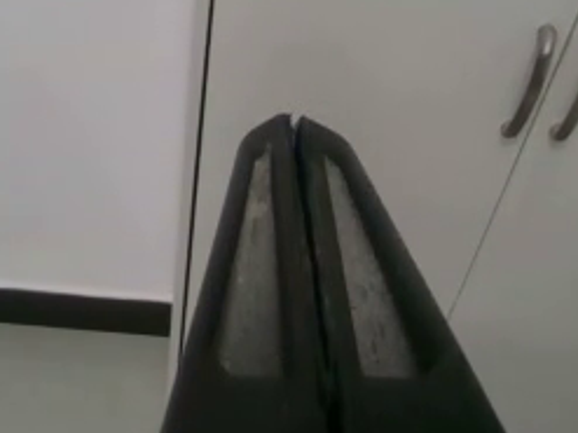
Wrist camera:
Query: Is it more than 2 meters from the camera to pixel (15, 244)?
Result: No
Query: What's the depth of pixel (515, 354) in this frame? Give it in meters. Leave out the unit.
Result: 0.689
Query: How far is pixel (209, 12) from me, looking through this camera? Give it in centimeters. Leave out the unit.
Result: 43.4
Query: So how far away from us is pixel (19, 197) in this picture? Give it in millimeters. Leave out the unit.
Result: 867
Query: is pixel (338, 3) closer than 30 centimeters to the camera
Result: No
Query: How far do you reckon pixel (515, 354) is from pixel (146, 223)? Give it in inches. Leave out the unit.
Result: 17.3
